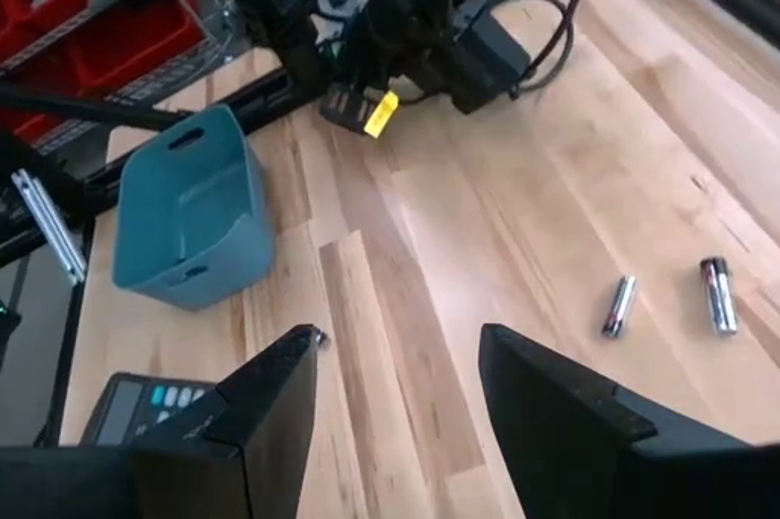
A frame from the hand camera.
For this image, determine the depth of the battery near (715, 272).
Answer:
~31.6 centimetres.
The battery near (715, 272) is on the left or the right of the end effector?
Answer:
Right.
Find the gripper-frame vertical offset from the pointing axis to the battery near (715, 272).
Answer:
Down: 6.2 centimetres.
